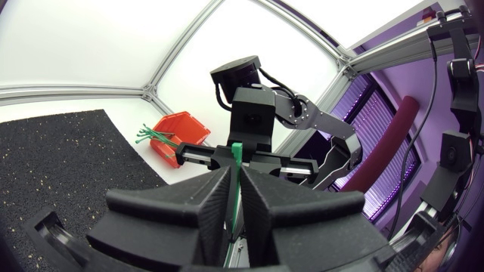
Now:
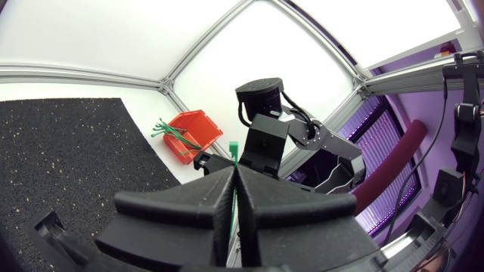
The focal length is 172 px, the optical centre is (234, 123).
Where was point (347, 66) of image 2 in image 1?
[329, 49]
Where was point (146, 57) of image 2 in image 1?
[125, 66]
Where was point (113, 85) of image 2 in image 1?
[95, 98]
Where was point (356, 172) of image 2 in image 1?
[352, 152]
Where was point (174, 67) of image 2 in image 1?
[155, 72]
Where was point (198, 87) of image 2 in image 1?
[181, 89]
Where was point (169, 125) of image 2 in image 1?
[154, 129]
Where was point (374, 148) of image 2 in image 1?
[368, 129]
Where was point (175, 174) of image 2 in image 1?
[166, 179]
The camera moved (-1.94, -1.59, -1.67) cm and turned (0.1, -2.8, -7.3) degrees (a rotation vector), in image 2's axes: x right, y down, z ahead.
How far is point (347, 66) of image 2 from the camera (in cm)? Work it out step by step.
In image 1: (329, 49)
Lens distortion: too large to triangulate
Depth ≈ 65.2 cm
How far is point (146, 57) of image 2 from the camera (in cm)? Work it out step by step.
In image 1: (125, 66)
Lens distortion: too large to triangulate
Depth ≈ 63.1 cm
